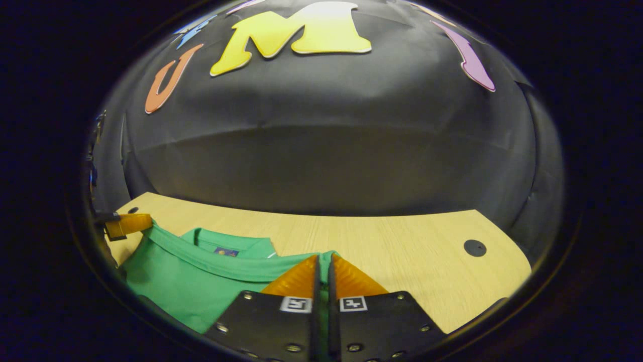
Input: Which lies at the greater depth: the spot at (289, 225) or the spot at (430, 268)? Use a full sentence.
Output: As for the spot at (289, 225) and the spot at (430, 268), the farther away is the spot at (289, 225).
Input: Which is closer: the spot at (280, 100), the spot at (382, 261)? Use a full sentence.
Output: Between the spot at (382, 261) and the spot at (280, 100), the nearer to the camera turns out to be the spot at (382, 261).
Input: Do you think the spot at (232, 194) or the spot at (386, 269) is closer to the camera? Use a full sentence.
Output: Comparing the spot at (232, 194) and the spot at (386, 269), the smaller distance from the camera belongs to the spot at (386, 269).
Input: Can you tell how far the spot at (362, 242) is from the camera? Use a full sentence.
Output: The depth of the spot at (362, 242) is 22.4 centimeters.
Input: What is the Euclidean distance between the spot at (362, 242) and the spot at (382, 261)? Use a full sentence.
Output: Measured point to point, the spot at (362, 242) and the spot at (382, 261) are 4.9 centimeters apart.
